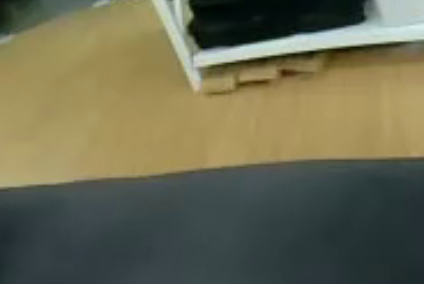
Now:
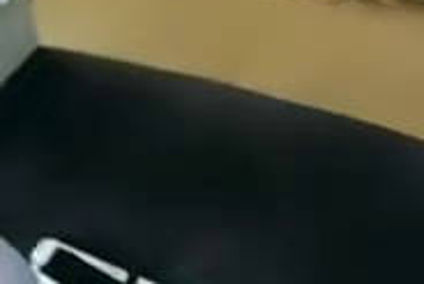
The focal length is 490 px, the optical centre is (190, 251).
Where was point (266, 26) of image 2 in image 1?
[212, 129]
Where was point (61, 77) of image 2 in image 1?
out of view
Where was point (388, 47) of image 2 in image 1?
[326, 110]
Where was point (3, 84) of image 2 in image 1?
out of view
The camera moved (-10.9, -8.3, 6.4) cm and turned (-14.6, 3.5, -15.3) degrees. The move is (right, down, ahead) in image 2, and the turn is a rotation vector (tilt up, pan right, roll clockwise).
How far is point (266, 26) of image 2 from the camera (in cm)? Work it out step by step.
In image 1: (212, 129)
Lens distortion: too large to triangulate
Depth by eye ≈ 158.2 cm
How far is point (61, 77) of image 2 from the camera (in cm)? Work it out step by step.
In image 1: out of view, so can't triangulate
Depth by eye ≈ 42.3 cm
